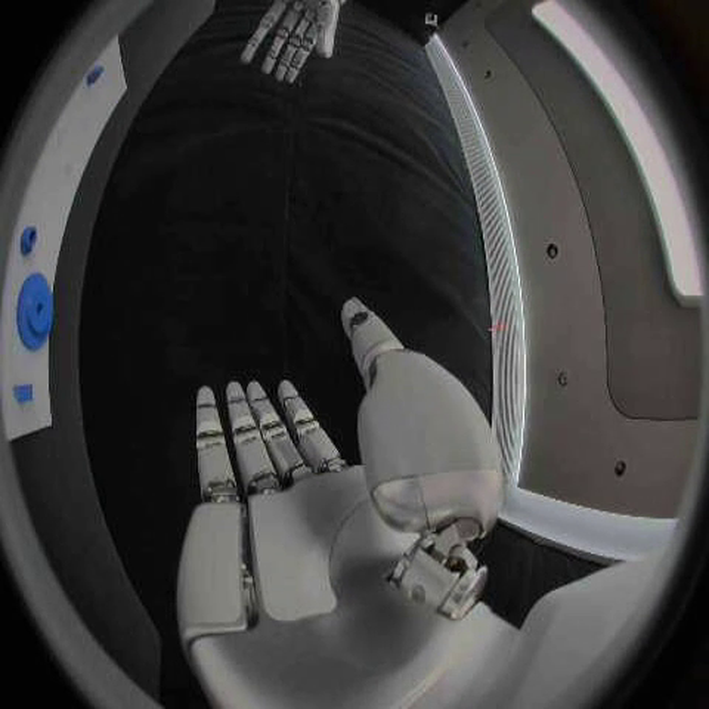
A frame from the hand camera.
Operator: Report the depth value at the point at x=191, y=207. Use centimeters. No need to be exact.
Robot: 48 cm.
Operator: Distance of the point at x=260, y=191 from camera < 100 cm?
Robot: Yes.
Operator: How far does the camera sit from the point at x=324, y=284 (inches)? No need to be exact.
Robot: 26 in.
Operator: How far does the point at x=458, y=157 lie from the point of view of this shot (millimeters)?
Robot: 1121 mm.
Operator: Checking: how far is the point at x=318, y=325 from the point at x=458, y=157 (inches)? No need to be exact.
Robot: 62 in.
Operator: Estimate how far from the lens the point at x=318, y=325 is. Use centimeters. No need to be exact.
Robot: 66 cm.
